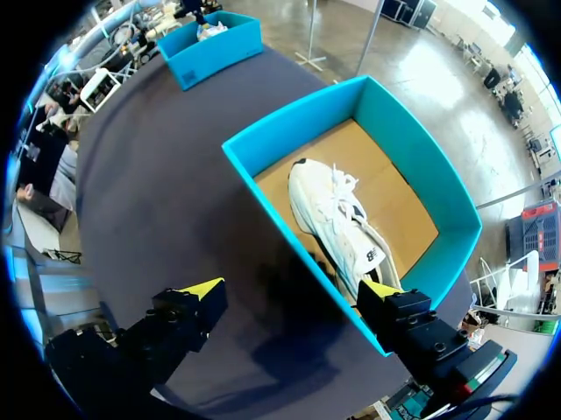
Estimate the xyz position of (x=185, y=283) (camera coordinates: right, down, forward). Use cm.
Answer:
(-22.3, 14.3, 31.8)

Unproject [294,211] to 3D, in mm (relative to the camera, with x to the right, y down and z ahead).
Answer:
(4, -7, 310)

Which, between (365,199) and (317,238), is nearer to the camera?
(317,238)

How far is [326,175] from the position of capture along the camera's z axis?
0.957 feet

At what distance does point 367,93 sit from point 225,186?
1.139 ft

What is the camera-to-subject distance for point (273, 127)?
9.84 inches

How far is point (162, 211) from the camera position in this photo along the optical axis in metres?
0.343

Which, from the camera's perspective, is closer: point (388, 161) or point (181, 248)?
point (181, 248)

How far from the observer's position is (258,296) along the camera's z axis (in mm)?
320

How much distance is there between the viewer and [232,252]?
333mm

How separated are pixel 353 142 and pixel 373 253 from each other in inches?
10.09

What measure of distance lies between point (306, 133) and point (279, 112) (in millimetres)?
111

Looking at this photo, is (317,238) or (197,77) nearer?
(317,238)

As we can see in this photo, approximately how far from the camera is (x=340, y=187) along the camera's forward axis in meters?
0.265

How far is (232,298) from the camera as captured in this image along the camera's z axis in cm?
31.8

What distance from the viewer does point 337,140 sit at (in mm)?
373

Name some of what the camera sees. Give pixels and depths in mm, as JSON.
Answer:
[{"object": "white shoe", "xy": [343, 223], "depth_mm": 244}]

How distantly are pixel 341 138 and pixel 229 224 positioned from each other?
29.8cm
